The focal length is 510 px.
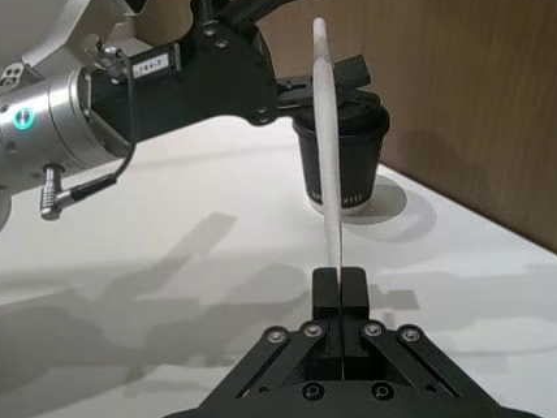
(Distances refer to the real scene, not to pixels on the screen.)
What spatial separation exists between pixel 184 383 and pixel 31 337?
128 mm

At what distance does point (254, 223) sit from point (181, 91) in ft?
0.766

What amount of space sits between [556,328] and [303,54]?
0.407 meters

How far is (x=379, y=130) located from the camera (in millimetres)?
441

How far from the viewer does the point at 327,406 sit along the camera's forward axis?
0.112 meters

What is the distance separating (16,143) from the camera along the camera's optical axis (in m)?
0.285

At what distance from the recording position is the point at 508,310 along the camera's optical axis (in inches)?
15.65

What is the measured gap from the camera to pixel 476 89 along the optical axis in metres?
0.440

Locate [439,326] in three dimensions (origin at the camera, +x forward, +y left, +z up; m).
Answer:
(0.388, -0.122, -0.088)

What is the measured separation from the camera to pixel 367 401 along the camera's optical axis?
0.113 m

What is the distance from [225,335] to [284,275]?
7.5cm

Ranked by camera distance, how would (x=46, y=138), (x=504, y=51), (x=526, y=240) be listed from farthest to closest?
(x=526, y=240), (x=504, y=51), (x=46, y=138)

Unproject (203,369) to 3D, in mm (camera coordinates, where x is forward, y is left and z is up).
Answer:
(371, 52, -112)

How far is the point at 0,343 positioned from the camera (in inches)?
15.63

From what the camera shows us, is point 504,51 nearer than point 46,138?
No

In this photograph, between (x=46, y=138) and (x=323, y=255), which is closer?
(x=46, y=138)

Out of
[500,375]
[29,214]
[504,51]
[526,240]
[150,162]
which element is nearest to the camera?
[500,375]

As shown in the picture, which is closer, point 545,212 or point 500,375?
point 500,375

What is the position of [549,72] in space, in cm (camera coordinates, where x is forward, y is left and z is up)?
(38.1, -21.3, 10.7)

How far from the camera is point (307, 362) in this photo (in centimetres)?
14.2

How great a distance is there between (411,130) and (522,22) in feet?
0.541

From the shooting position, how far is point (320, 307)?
0.158 m

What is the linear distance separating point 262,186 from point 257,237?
8.5 cm
